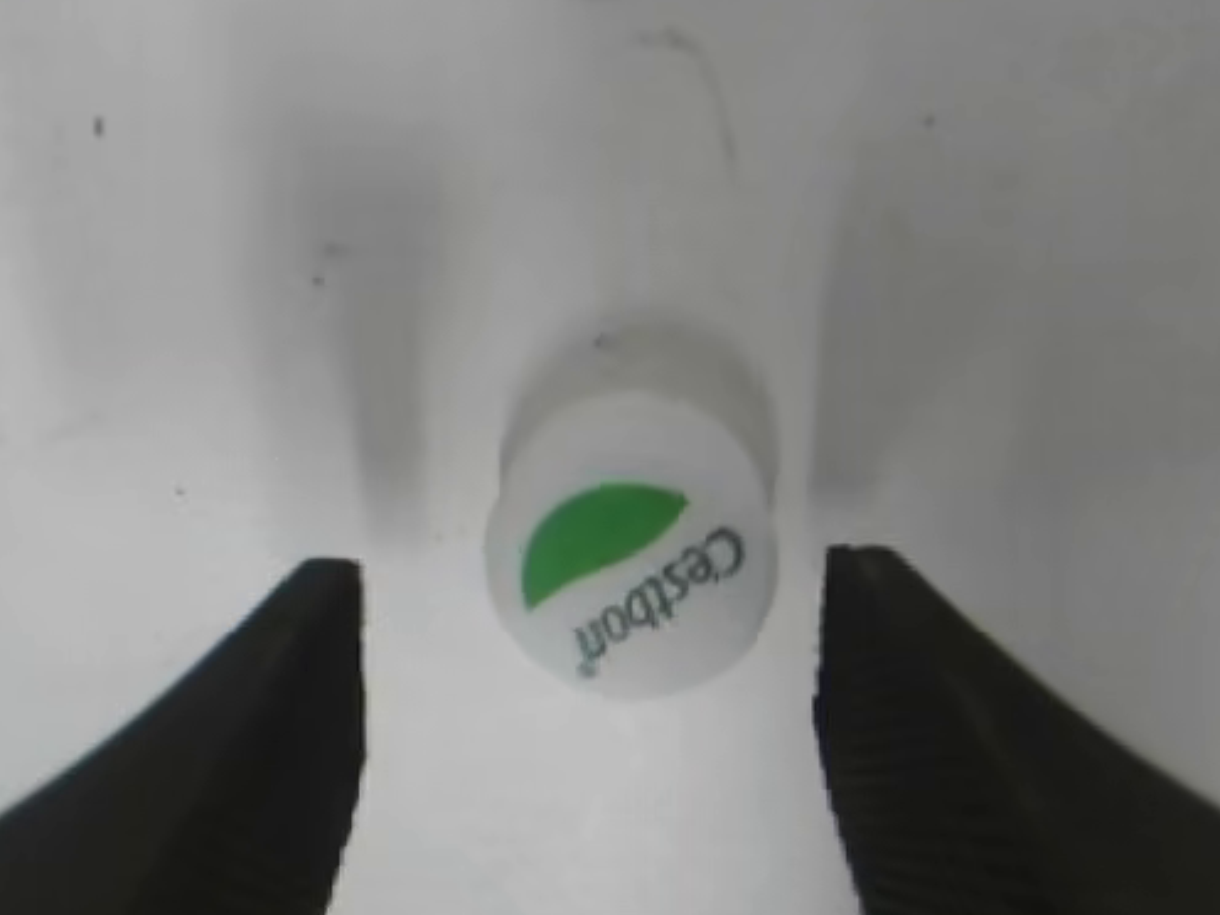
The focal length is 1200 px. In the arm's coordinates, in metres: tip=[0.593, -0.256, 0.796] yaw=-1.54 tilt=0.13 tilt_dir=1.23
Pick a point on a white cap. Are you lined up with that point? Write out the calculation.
White cap: at (630, 544)
Where the gripper would land: (596, 632)
Gap right in the picture ≈ 0.003 m
Gap up in the picture ≈ 0.011 m
Picture right, in the arm's axes = (cos(yaw), sin(yaw)) = (cos(-1.54), sin(-1.54)) = (0.031, -1.000)
Picture up, in the arm's axes = (-sin(yaw), cos(yaw)) = (1.000, 0.031)
Move = gap right * picture right + gap up * picture up = 0.003 * (0.031, -1.000) + 0.011 * (1.000, 0.031) = (0.011, -0.003) m
New position = tip + move = (0.593, -0.256) + (0.011, -0.003) = (0.604, -0.259) m
Length of the move = sqrt(0.011^2 + (-0.003)^2) = 0.011 m
Lined up (within 0.02 m)? 0.011 < 0.02, so yes
